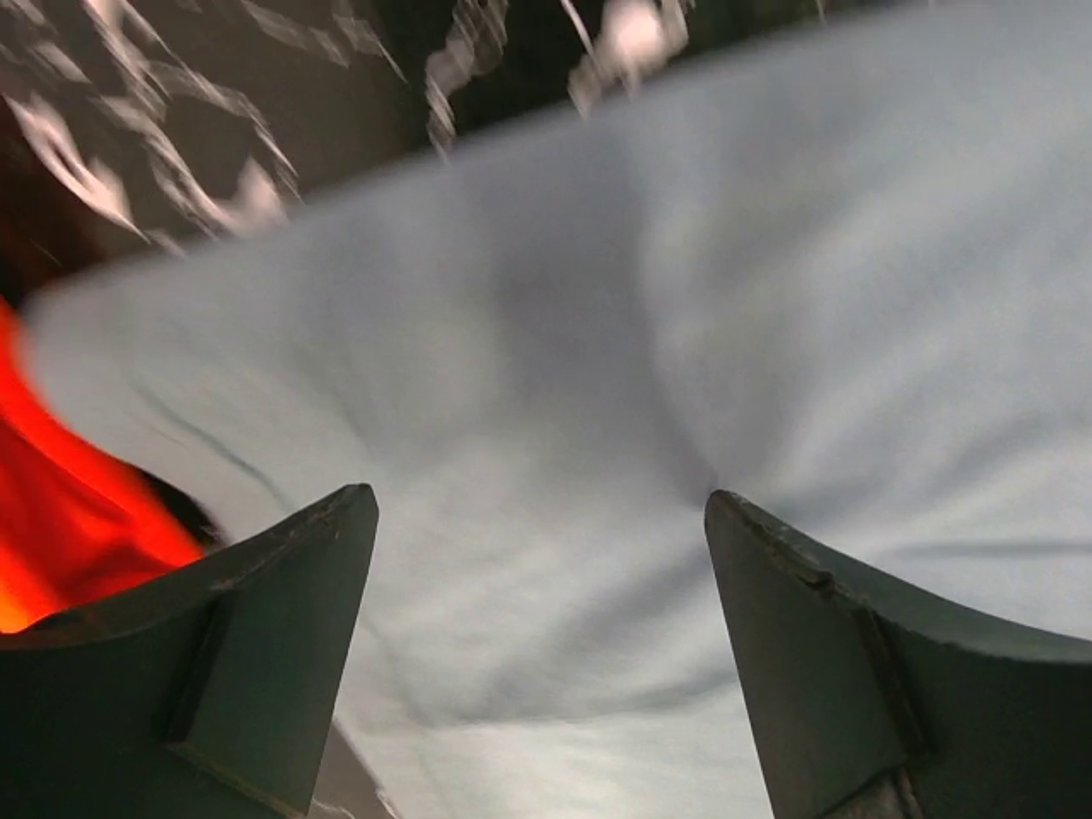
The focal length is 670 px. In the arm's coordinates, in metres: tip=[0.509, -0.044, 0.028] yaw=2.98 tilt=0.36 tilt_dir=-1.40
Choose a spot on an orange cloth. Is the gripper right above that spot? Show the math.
Orange cloth: pixel (86, 533)
Where the gripper would land: (547, 467)
Error right in the image ~ -0.113 m
Error up in the image ~ -0.017 m
Image right, in the arm's axes = (cos(yaw), sin(yaw)) = (cos(2.98), sin(2.98)) = (-0.987, 0.161)
Image up, in the arm's axes = (-sin(yaw), cos(yaw)) = (-0.161, -0.987)
Move = error right * image right + error up * image up = -0.113 * (-0.987, 0.161) + (-0.017) * (-0.161, -0.987) = (0.114, -0.001) m
Goal = tip + move = (0.509, -0.044) + (0.114, -0.001) = (0.623, -0.045) m
Length of the move = sqrt(0.114**2 + (-0.001)**2) = 0.114 m
Lined up (within 0.02 m)? 0.114 >= 0.02, so no
